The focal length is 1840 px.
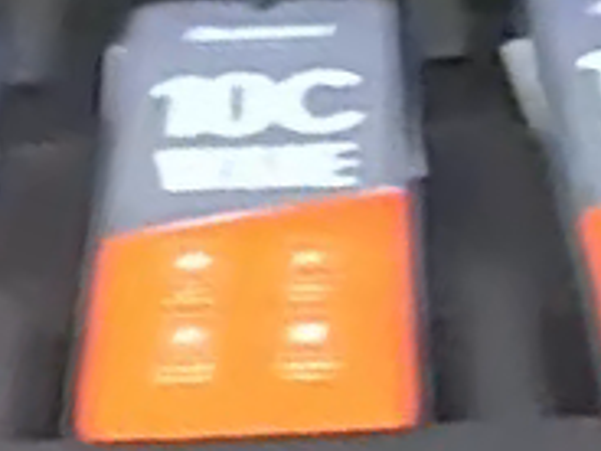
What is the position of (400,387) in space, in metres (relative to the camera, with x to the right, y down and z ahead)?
(0.022, 0.037, 0.421)

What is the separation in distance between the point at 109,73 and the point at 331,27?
0.064m

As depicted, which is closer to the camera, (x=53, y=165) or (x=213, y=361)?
(x=213, y=361)

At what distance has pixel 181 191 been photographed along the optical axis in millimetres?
474

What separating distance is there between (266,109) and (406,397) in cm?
11.0

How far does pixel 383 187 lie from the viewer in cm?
47.0

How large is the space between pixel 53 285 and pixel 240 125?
0.074 metres

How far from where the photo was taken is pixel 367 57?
50.8 cm

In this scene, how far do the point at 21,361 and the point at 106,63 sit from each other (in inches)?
4.48

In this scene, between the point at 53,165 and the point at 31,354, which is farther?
the point at 53,165

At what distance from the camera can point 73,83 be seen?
0.507m

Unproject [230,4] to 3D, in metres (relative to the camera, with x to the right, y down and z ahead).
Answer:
(-0.020, -0.063, 0.528)

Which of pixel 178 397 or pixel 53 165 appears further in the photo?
pixel 53 165

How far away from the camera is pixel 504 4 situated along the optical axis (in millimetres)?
531

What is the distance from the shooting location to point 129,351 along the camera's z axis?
43.0 centimetres

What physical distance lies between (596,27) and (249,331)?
0.148 metres

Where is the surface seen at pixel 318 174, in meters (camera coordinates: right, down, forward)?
(0.005, -0.013, 0.476)

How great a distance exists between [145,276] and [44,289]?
0.082 feet

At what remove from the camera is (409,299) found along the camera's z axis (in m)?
0.441

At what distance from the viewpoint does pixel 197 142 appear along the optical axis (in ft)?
1.603

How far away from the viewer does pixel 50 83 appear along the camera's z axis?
507mm
